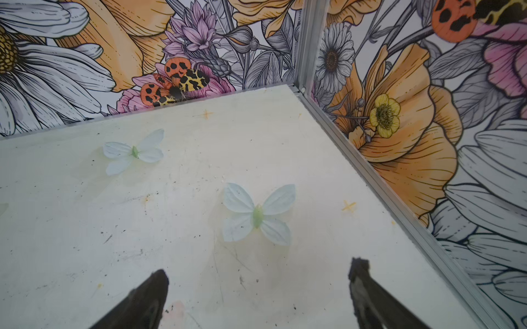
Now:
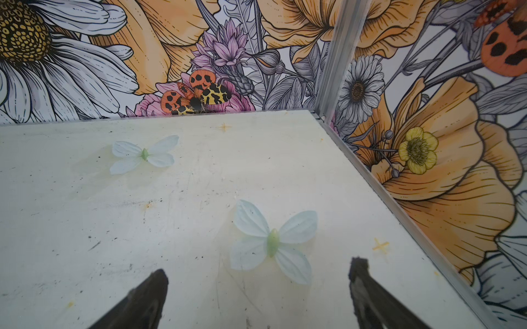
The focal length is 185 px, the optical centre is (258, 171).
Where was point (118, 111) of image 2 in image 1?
[100, 111]
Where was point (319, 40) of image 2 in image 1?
[290, 10]
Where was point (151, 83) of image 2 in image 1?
[127, 78]
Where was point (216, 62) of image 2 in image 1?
[188, 47]
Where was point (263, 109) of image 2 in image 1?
[243, 89]
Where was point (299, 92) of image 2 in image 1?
[277, 66]
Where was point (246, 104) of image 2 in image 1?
[226, 86]
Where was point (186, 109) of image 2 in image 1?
[167, 99]
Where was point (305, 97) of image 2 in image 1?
[284, 70]
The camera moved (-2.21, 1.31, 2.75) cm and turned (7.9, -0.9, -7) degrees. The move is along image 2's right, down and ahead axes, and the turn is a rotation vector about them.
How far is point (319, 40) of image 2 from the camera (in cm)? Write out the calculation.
In image 1: (290, 10)
Lens distortion: small, but non-square pixels can throw off triangulation
Depth by eye ≈ 38.4 cm
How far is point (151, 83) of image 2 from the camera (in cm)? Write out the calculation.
In image 1: (127, 78)
Lens distortion: small
With the camera's turn undone = (127, 78) rotated by (-7.9, 0.9, 7) degrees = (149, 95)
Disparity in y = 95 − 83 = 12 px
Pixels from centre = 95 − 171 = -76 px
Depth = (focal length × move down − pixels from centre × move ahead) / disparity = (185 × 1.31 − (-76) × 2.75) / 12 = (242.35 − (-209)) / 12 = 451.35 / 12 = 37.6 cm
